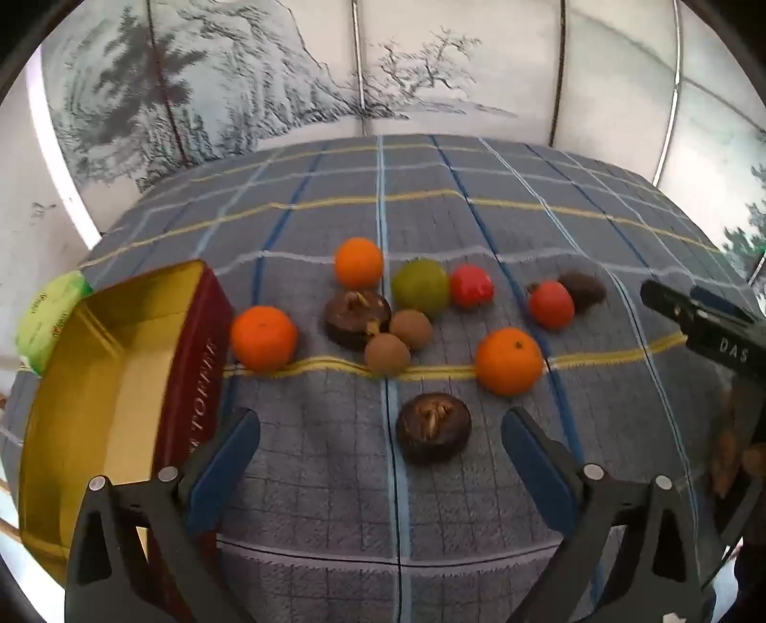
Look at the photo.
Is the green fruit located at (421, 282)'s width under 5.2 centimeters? yes
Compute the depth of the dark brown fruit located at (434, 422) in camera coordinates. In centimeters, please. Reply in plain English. The z-distance from the camera to the dark brown fruit located at (434, 422) is 12.8 centimeters.
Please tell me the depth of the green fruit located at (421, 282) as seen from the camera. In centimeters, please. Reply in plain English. The camera sees the green fruit located at (421, 282) at a depth of 17.9 centimeters.
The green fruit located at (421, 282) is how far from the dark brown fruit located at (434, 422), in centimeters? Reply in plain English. In the real scene, the dark brown fruit located at (434, 422) and the green fruit located at (421, 282) are separated by 8.7 centimeters, point to point.
